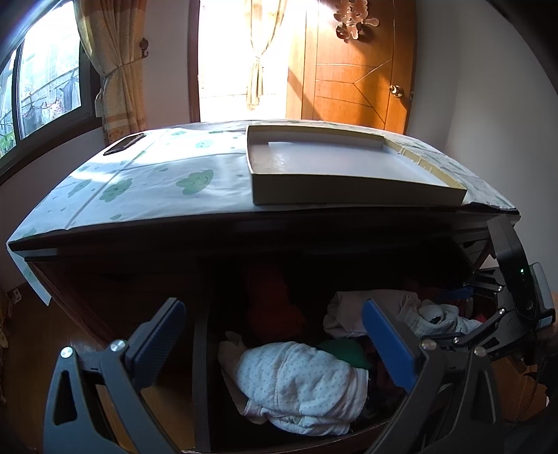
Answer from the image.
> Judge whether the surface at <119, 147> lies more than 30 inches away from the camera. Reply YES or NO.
NO
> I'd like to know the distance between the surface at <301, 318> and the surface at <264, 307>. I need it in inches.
2 inches
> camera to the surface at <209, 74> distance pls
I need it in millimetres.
2005 millimetres
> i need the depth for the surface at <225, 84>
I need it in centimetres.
219 centimetres
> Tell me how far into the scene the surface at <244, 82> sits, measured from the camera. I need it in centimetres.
230 centimetres
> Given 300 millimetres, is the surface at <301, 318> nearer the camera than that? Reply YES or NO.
YES
